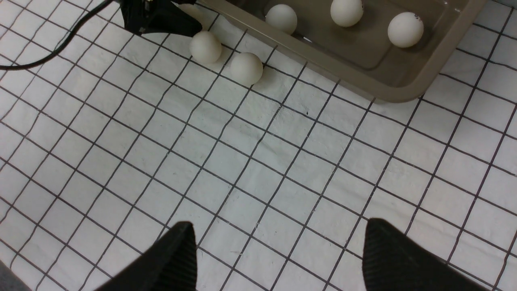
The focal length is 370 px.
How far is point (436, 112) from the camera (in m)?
0.425
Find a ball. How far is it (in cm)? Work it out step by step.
Position in the image: (406, 24)
Opposite edges: (393, 18), (417, 42)
Size in pixels = √((417 − 393)² + (42 − 18)²) = 34 px
Physical size ≈ 4.0 cm
Depth = focal length × physical size / size in pixels = 370 × 4.0 / 34 = 43.5 cm
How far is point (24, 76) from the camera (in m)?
0.514
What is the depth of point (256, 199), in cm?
42.4
